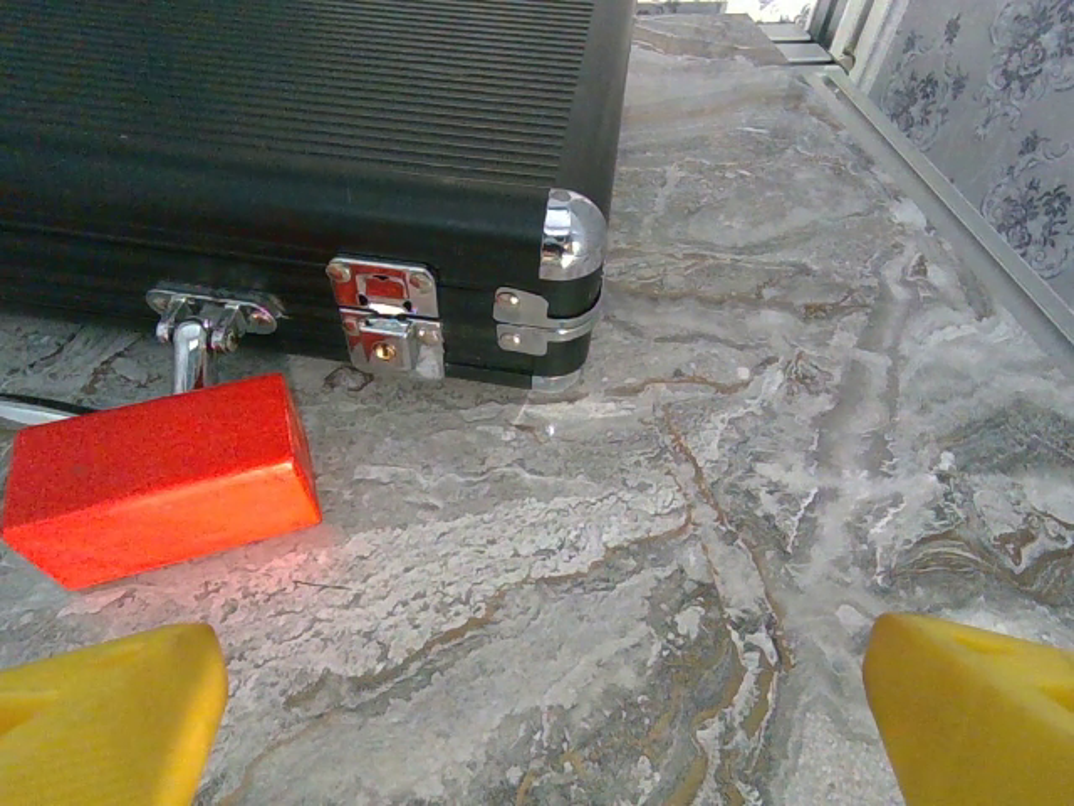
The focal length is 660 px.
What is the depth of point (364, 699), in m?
0.144
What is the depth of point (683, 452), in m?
0.190
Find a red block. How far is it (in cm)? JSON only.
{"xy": [160, 479], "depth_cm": 14.3}
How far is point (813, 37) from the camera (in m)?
0.424
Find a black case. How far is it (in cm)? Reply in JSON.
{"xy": [304, 151], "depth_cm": 15.8}
